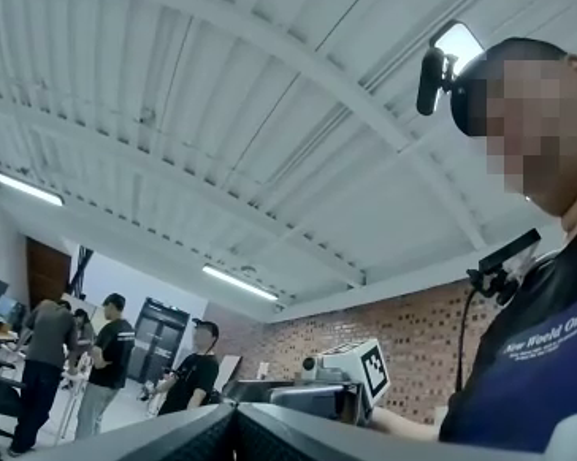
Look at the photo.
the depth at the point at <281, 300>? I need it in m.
4.17 metres

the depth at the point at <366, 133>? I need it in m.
1.72 metres

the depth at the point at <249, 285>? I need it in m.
3.15 metres

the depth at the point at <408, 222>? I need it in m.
2.31 metres

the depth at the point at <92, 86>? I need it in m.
1.48 metres

